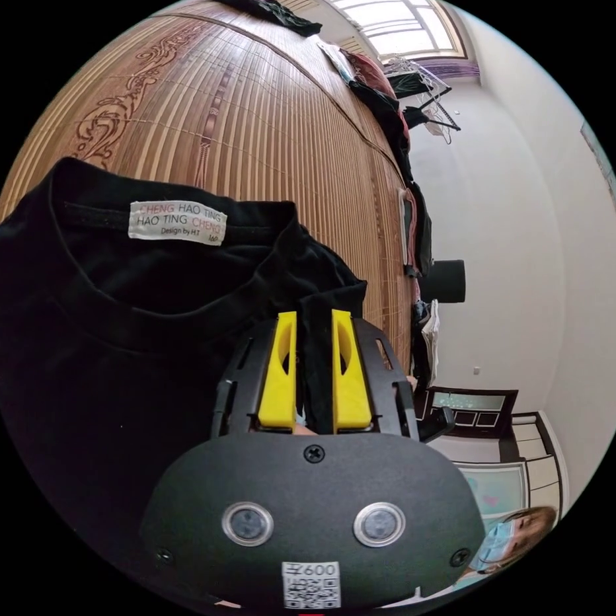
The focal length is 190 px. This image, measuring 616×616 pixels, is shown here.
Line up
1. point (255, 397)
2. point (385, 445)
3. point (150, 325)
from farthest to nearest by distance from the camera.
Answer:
point (150, 325) → point (255, 397) → point (385, 445)

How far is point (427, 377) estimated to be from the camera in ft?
3.201

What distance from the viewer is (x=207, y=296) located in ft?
0.484

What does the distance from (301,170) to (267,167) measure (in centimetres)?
7.9

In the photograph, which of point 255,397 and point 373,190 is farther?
point 373,190

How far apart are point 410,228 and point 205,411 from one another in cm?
87.1

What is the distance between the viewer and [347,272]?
0.347 meters

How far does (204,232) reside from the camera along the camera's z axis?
129 mm

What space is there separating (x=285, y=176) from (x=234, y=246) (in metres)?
0.147

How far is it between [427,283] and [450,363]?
148.5 centimetres

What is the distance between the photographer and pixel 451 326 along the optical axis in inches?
97.97

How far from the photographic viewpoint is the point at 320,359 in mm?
292

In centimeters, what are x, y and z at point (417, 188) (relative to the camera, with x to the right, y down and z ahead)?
(47.8, -53.4, 63.6)

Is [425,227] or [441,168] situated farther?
[441,168]

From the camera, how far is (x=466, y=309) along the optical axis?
2292mm

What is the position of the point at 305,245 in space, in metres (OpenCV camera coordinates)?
(-0.004, -0.085, 0.246)

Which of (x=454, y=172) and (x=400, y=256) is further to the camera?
(x=454, y=172)

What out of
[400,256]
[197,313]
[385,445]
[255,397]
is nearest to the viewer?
[385,445]

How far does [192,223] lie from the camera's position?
11.7 centimetres

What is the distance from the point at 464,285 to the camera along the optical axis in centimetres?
195.3

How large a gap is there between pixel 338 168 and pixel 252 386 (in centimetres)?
45.7

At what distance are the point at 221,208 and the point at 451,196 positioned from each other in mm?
3598

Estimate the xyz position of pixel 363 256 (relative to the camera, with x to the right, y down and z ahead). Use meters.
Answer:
(0.143, -0.134, 0.455)
